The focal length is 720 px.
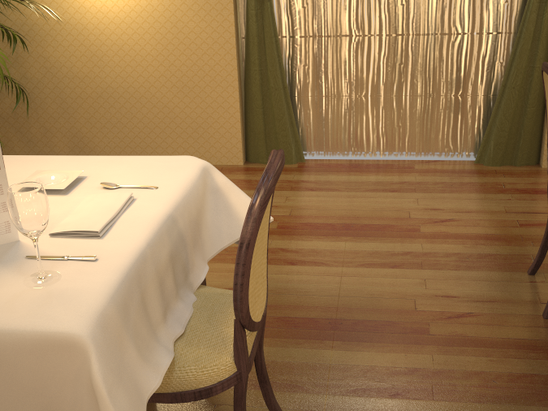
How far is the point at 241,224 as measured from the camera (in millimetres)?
2376

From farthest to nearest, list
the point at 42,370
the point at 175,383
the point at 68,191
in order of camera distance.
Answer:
1. the point at 68,191
2. the point at 175,383
3. the point at 42,370

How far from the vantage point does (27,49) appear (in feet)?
14.3

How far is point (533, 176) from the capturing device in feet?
13.9

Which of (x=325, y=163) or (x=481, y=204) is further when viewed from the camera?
(x=325, y=163)

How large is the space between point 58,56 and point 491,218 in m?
2.80

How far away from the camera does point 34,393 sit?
1.52 meters

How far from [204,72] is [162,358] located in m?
2.95

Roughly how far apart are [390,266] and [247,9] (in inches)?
74.9

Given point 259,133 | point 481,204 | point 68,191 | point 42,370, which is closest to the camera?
point 42,370

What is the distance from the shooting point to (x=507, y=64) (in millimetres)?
4341

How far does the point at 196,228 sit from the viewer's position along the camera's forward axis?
2.19 meters

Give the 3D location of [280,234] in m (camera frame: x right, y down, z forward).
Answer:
(0.03, 0.15, 3.63)

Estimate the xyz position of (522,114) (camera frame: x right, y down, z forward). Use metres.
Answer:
(1.48, -0.54, 4.30)

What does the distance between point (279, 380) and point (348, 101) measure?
2.46 m

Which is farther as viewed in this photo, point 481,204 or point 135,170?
point 481,204

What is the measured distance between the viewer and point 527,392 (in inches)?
94.1

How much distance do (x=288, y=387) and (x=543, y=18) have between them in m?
2.74

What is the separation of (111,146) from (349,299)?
2339 millimetres

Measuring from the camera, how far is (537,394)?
7.81ft

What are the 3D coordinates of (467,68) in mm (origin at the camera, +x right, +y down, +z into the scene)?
(1171, -828, 4389)

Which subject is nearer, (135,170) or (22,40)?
(135,170)

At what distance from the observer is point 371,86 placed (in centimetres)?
451
